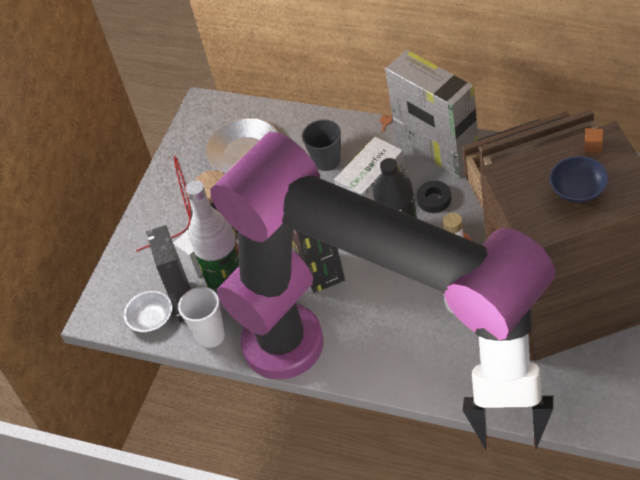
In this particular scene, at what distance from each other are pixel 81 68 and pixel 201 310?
634 millimetres

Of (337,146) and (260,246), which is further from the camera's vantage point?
(337,146)

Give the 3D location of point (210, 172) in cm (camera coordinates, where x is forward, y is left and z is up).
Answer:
(240.7, 20.1, 12.4)

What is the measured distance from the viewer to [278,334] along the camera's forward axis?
2199 millimetres

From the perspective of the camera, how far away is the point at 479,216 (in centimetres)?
240.9

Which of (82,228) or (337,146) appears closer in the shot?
(337,146)

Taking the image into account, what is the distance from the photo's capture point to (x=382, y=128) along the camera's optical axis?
2.575 meters

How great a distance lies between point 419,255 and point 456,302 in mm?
90

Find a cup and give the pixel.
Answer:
(323, 143)

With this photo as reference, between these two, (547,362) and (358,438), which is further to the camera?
(358,438)

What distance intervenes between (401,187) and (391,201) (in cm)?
3.0

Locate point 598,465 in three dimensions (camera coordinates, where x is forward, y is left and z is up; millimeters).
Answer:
(2913, -620, -502)

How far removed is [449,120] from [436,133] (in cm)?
7.0

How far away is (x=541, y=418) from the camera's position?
191.2 cm

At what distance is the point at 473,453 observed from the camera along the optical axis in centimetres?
297.7

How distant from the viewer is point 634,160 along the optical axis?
6.693ft

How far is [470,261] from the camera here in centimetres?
182.1

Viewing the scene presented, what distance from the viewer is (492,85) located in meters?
2.591
